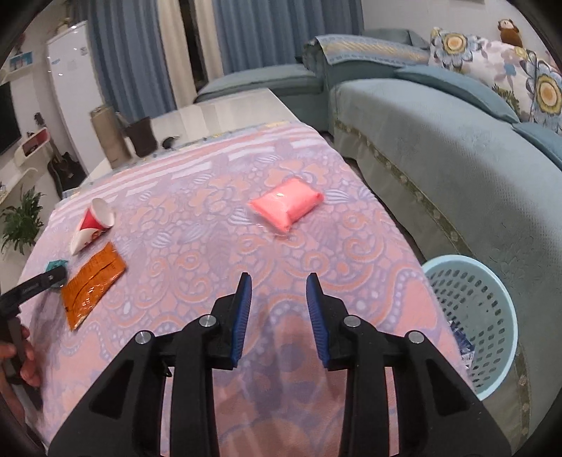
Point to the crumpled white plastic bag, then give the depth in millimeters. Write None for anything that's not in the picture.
None
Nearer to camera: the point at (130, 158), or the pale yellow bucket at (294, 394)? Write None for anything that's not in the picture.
None
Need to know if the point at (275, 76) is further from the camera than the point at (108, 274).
yep
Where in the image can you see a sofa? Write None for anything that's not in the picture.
(439, 141)
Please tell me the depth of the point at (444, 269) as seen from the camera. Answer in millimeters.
310
